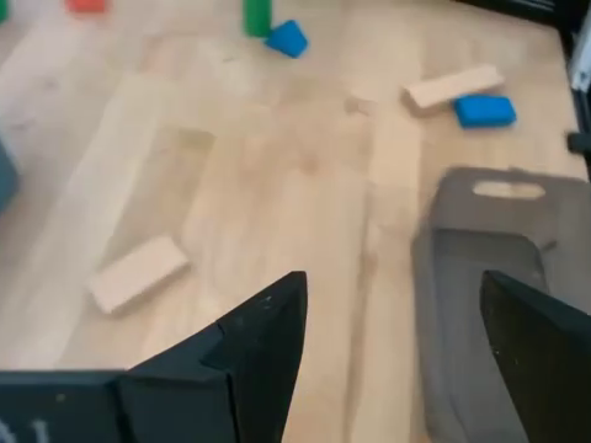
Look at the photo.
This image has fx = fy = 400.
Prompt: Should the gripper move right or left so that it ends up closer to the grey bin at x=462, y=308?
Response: right

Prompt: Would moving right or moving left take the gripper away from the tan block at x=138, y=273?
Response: right

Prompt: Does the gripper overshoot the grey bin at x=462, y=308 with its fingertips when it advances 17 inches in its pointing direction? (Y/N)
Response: Y

